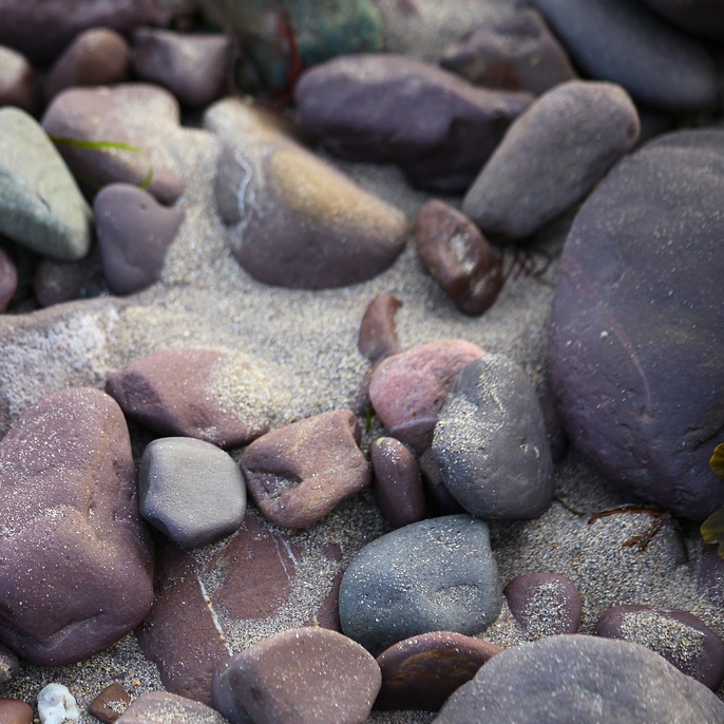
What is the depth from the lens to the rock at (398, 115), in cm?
109.3
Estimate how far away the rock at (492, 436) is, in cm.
96.0
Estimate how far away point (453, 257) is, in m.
1.05
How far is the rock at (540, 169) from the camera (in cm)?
104.8
